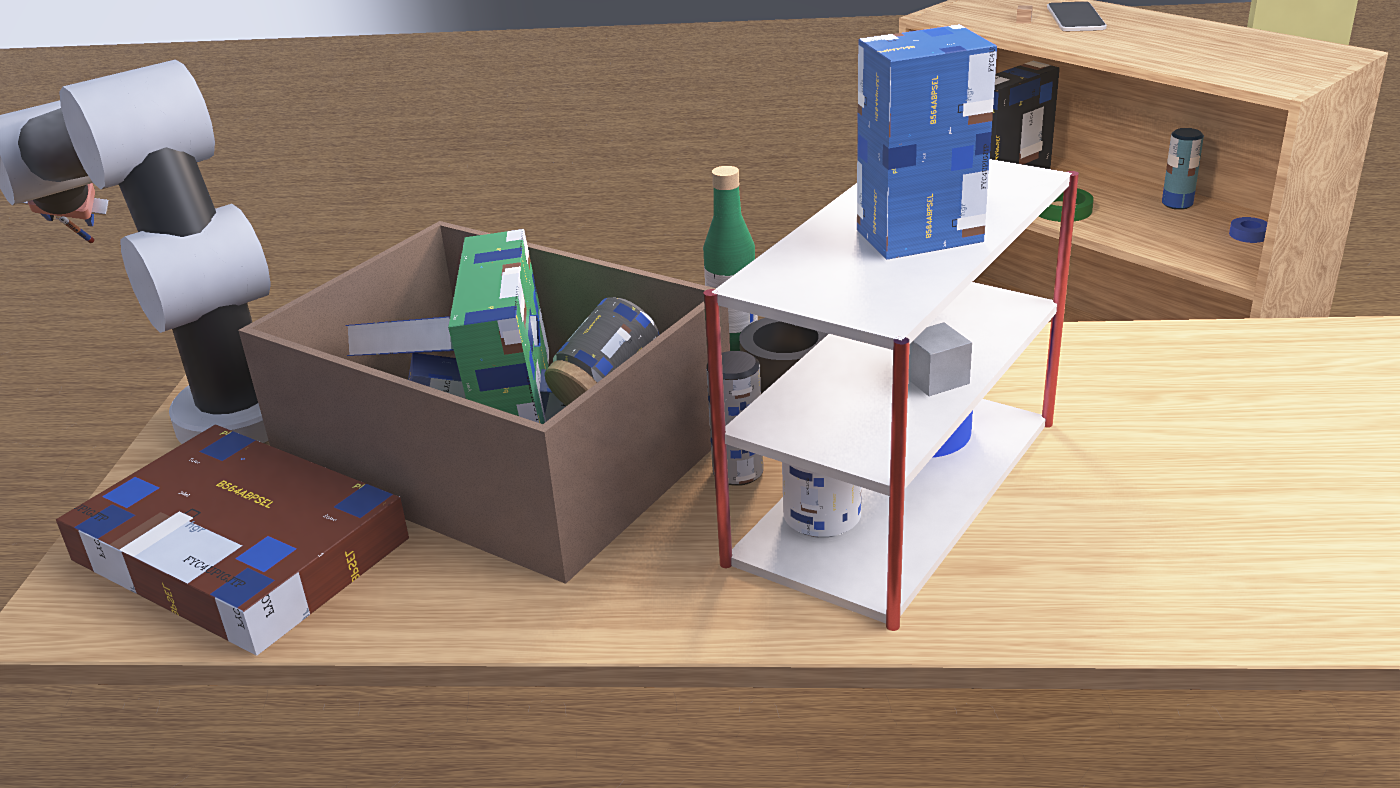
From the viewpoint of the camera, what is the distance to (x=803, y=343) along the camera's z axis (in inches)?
60.58

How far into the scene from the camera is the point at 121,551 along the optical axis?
3.976ft

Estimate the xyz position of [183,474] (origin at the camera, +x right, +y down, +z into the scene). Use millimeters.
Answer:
(-523, 82, 1316)

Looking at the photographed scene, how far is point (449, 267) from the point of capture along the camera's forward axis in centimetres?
154.9

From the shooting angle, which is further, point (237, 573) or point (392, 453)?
point (392, 453)

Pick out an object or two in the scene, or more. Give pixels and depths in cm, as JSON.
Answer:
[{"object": "jar", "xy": [599, 347], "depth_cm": 129.4}, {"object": "cube", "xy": [939, 359], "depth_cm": 116.6}]

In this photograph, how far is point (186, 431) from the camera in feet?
4.700

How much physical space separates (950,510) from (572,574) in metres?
0.370

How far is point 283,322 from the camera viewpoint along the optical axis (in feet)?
4.458

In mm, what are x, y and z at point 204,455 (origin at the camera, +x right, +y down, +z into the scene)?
(-513, 64, 1344)

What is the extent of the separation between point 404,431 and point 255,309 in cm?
250.7

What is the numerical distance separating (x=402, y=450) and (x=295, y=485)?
0.395 feet

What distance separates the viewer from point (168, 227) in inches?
53.01

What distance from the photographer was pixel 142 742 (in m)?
2.192

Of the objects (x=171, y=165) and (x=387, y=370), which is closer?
(x=171, y=165)

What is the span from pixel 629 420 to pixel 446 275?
0.426 meters

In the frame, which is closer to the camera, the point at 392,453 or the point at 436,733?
the point at 392,453

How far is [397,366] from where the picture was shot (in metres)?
1.521
